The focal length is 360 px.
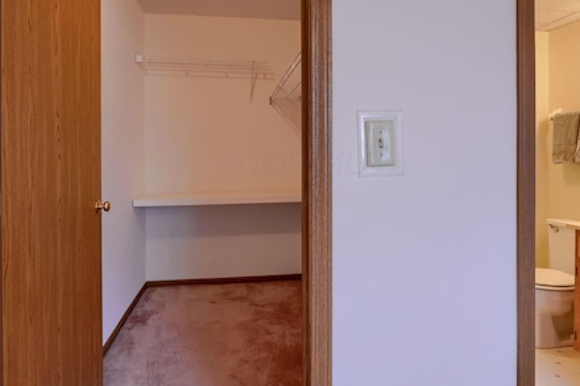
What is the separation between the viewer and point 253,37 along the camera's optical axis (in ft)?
11.0

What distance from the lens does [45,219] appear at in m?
1.26

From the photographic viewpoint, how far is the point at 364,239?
3.03 ft

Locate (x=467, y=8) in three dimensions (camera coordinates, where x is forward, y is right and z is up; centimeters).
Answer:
(89, 46, 48)

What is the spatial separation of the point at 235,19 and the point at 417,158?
298 centimetres

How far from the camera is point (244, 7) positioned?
3044mm

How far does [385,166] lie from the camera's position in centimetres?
91

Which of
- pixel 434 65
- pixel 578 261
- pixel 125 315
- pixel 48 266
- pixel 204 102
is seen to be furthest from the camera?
pixel 204 102

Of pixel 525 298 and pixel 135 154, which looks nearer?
pixel 525 298

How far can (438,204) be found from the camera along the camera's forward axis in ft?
3.07

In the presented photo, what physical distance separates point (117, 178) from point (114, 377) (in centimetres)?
119

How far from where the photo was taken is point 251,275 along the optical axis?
11.9ft

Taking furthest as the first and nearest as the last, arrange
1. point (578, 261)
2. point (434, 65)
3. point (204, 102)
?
point (204, 102) > point (578, 261) > point (434, 65)

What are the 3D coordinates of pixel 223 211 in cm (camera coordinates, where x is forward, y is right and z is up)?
(352, -63, -16)

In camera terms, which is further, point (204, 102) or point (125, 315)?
point (204, 102)

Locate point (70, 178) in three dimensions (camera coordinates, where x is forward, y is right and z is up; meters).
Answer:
(1.45, -0.87, 0.06)

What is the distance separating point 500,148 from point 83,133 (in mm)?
1590

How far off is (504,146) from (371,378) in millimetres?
693

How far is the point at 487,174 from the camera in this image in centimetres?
94

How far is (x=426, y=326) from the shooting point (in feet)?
3.16

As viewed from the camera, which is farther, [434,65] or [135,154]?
[135,154]

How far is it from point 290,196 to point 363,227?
87.7 inches

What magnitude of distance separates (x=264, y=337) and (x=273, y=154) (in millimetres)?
1685
